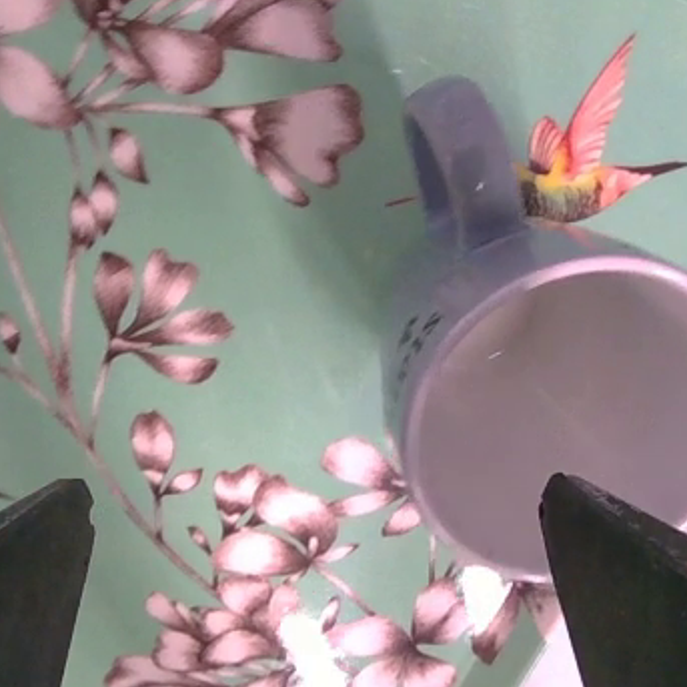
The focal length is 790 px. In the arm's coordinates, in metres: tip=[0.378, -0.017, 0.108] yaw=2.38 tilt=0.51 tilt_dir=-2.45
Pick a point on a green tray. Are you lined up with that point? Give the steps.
Green tray: at (283, 653)
Going straight down, the gripper lands at: (298, 350)
Gap right in the image ≈ -0.008 m
Gap up in the image ≈ -0.115 m
Image right, in the arm's axes = (cos(yaw), sin(yaw)) = (cos(2.38), sin(2.38)) = (-0.724, 0.690)
Image up, in the arm's axes = (-sin(yaw), cos(yaw)) = (-0.690, -0.724)
Move = gap right × image right + gap up × image up = -0.008 × (-0.724, 0.690) + (-0.115) × (-0.690, -0.724) = (0.085, 0.078) m
Target = tip + move = (0.378, -0.017) + (0.085, 0.078) = (0.463, 0.061) m
Length of the move = √(0.085² + 0.078²) = 0.115 m
Lined up (within 0.02 m)? 0.115 ≥ 0.02, so no
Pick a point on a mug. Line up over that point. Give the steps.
Mug: at (549, 349)
Going straight down, the gripper lands at: (298, 350)
Gap right in the image ≈ 0.068 m
Gap up in the image ≈ 0.005 m
Image right, in the arm's axes = (cos(yaw), sin(yaw)) = (cos(2.38), sin(2.38)) = (-0.724, 0.690)
Image up, in the arm's axes = (-sin(yaw), cos(yaw)) = (-0.690, -0.724)
Move = gap right × image right + gap up × image up = 0.068 × (-0.724, 0.690) + 0.005 × (-0.690, -0.724) = (-0.053, 0.043) m
Target = tip + move = (0.378, -0.017) + (-0.053, 0.043) = (0.325, 0.026) m
Length of the move = √((-0.053)² + 0.043²) = 0.068 m
Lined up before the move (within 0.02 m)? 0.068 ≥ 0.02, so no
